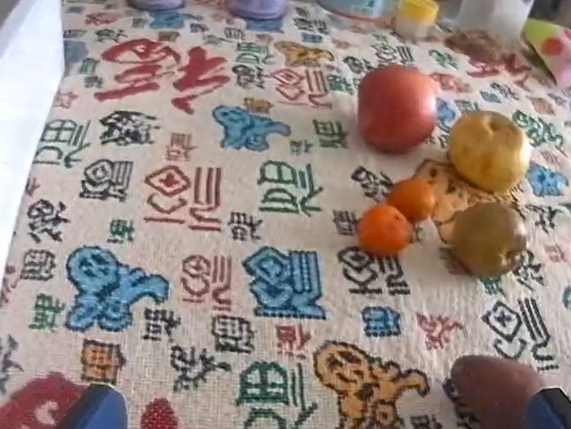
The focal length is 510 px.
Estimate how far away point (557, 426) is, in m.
0.095
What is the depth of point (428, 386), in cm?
26.5
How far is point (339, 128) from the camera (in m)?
0.412
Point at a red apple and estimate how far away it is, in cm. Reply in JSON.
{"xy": [394, 102], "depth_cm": 36.2}
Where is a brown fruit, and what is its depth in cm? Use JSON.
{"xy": [486, 243], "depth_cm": 30.7}
